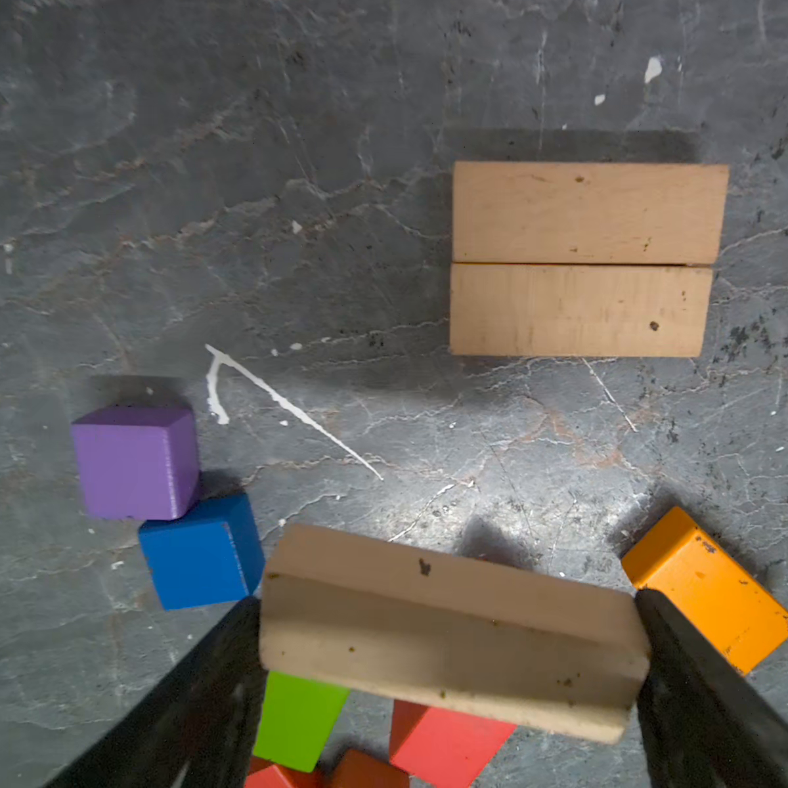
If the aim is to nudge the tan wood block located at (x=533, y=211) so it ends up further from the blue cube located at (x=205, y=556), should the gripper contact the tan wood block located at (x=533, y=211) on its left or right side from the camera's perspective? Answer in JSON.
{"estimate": "left"}
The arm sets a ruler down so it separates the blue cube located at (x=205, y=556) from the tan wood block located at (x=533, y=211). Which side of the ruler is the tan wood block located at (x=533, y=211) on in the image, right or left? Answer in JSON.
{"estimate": "right"}
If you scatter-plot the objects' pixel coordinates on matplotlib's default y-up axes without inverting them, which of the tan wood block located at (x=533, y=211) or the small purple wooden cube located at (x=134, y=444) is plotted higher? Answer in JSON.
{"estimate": "the small purple wooden cube"}
